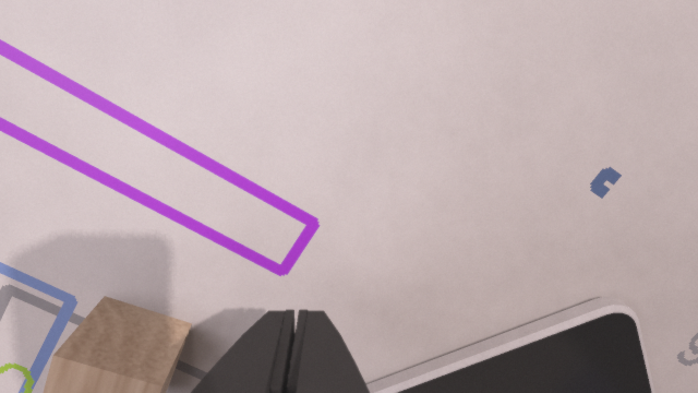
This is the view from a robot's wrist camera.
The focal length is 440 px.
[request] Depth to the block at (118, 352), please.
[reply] 5.0 in
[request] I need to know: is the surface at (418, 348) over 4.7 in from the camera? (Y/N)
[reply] Y
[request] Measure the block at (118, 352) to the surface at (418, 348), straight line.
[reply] 3.8 in
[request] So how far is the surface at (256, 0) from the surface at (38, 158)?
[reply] 3.1 in
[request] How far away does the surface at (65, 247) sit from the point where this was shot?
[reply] 5.4 in
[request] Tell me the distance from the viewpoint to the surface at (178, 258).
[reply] 5.6 in
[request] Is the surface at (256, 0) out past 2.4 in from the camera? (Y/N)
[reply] Y
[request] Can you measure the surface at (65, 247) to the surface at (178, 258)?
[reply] 1.3 in
